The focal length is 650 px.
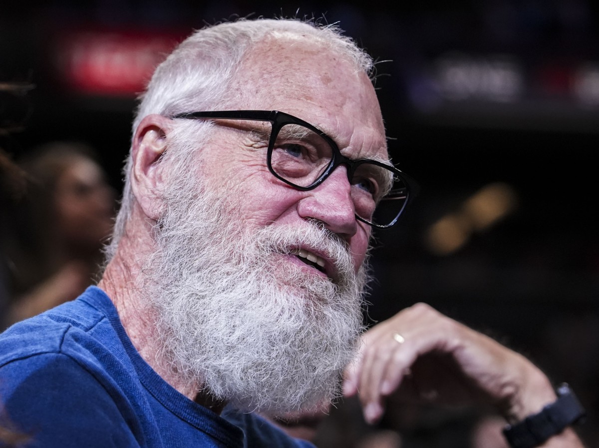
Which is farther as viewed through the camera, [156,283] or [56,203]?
[56,203]

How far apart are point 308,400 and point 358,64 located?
2.72 ft

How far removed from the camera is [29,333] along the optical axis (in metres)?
1.10

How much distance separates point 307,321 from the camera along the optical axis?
1.38 m

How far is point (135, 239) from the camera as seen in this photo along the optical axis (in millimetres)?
1500

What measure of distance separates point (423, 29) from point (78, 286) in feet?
17.8

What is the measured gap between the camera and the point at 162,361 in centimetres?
137

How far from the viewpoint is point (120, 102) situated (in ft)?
22.8

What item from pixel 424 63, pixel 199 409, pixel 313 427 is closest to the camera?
pixel 199 409

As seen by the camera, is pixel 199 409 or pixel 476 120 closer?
pixel 199 409

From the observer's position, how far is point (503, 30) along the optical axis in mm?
7395

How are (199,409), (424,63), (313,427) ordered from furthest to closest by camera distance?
1. (424,63)
2. (313,427)
3. (199,409)

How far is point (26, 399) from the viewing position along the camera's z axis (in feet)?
3.13

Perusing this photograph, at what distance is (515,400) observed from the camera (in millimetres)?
1900

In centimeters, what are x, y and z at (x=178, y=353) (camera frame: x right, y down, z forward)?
(-25, 27, 135)

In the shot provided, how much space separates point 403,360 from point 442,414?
2099mm

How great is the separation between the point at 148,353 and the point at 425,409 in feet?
8.52

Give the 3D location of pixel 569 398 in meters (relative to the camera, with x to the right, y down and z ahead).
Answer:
(0.79, 0.51, 1.91)

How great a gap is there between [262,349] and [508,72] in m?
6.60

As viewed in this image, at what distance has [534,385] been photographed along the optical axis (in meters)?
1.93

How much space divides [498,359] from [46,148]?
285cm

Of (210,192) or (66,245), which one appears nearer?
(210,192)

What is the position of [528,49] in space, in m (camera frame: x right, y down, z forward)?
(2.53, -1.93, 7.24)
